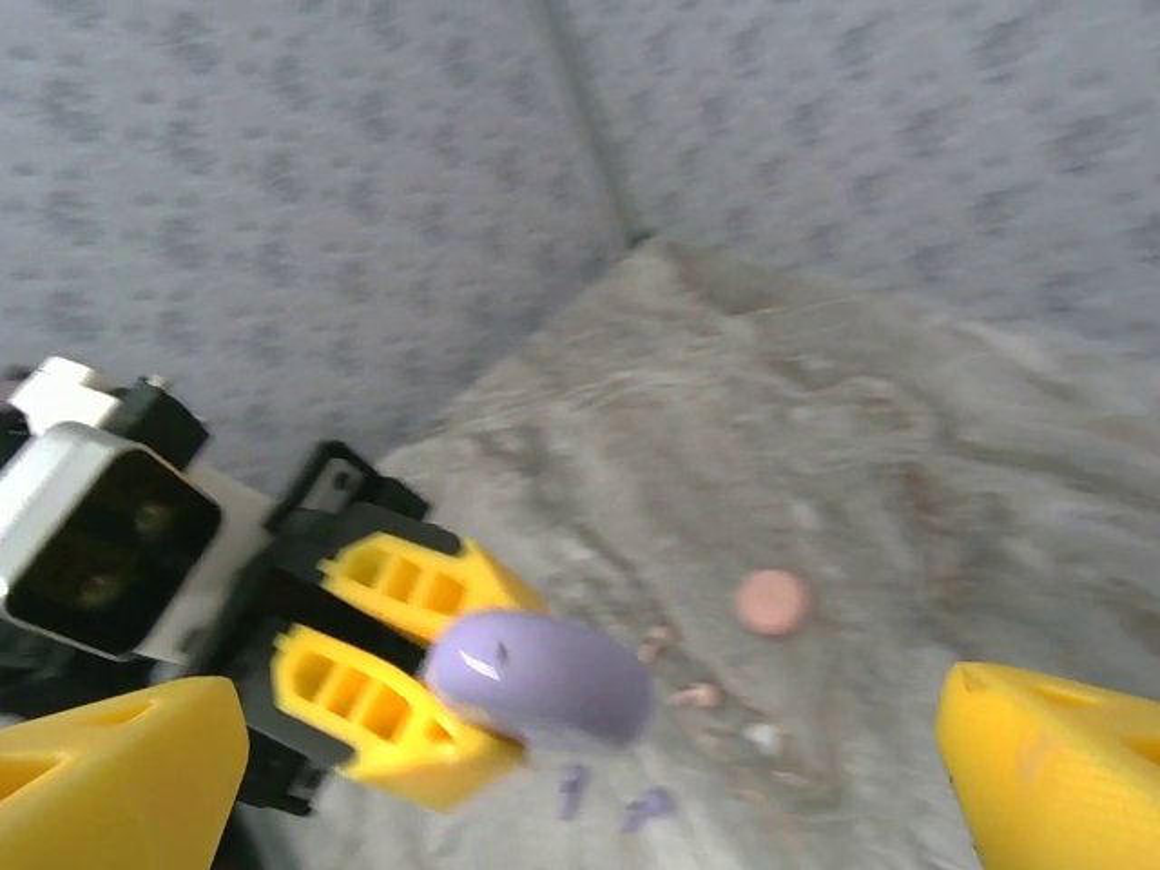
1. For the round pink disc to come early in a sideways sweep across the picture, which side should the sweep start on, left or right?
right
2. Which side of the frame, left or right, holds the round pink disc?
right
